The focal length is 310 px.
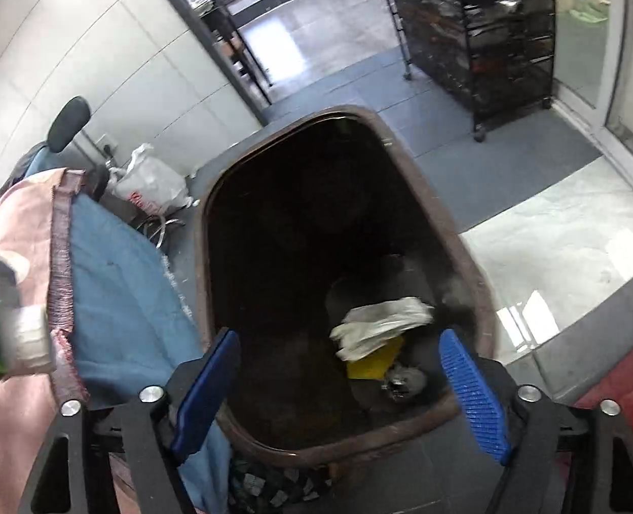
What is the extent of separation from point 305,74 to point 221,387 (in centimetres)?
199.9

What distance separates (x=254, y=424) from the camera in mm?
215

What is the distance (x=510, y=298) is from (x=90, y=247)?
80.3cm

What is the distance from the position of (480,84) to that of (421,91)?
376mm

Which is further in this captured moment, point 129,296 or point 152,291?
point 152,291

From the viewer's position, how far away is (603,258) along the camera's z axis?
20.52 inches

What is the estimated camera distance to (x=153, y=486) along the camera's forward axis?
0.044m

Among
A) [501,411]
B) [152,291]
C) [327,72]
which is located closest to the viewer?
[501,411]

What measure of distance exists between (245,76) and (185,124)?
0.640 meters

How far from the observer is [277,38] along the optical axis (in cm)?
232.4

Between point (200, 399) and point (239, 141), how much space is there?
143.0 cm

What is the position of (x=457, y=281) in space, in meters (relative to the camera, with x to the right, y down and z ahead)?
(0.095, 0.017, 0.197)

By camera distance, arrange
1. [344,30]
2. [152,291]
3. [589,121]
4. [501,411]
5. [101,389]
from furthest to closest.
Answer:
[344,30] > [589,121] > [152,291] > [101,389] > [501,411]

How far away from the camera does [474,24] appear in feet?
1.687

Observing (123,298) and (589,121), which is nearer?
(123,298)

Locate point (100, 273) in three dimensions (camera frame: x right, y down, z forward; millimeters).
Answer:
(-281, 22, 333)

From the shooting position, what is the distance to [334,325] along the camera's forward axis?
1.743 feet

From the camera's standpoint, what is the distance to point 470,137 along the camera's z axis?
2.745ft

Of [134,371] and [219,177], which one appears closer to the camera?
[134,371]

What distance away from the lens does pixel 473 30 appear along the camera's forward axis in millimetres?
527

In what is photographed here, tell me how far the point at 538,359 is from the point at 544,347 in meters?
0.031

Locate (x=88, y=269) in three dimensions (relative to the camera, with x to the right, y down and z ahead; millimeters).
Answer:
(-281, 17, 308)

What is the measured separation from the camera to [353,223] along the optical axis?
0.446m
